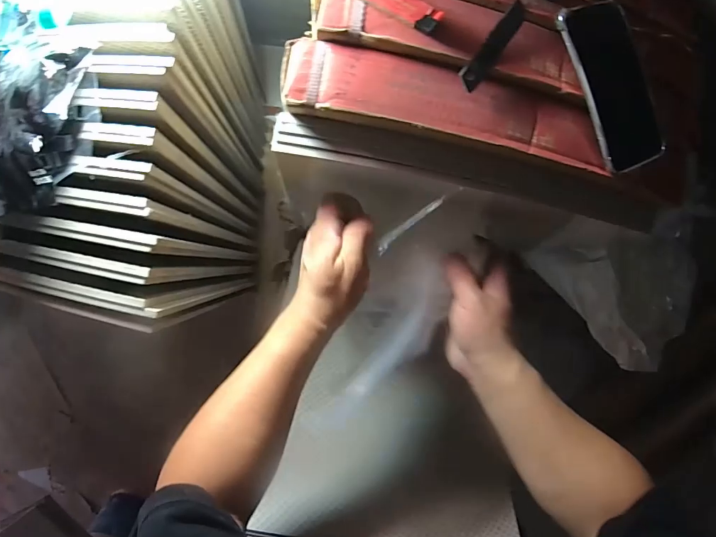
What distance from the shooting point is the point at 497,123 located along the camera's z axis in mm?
346

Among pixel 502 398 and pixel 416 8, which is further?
pixel 502 398

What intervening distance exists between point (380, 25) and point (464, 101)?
0.307 ft

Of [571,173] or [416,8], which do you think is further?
[571,173]

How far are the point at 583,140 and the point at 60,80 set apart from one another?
1.554 feet

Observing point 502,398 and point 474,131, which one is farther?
point 502,398

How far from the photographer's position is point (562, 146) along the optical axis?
35.0cm

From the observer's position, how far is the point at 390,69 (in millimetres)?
332

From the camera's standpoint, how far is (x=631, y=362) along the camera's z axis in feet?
1.77

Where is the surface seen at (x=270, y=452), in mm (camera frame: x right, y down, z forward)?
(-78, 165, 363)

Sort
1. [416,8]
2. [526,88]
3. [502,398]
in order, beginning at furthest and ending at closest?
1. [502,398]
2. [526,88]
3. [416,8]

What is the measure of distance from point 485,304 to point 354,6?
0.29m

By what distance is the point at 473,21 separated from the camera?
12.90 inches

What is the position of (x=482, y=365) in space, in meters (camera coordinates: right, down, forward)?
(0.119, 0.094, 0.404)

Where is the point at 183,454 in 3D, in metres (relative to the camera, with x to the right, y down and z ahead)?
(-0.149, 0.160, 0.331)

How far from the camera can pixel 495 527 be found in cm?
54.0

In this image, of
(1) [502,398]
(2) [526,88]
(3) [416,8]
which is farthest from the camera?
(1) [502,398]

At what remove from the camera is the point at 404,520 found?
53.2 cm

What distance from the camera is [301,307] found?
399 mm

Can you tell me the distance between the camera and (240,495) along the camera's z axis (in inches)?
13.13

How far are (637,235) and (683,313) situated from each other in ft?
0.59

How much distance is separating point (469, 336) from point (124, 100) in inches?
15.34

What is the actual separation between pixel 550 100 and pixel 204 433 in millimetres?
418
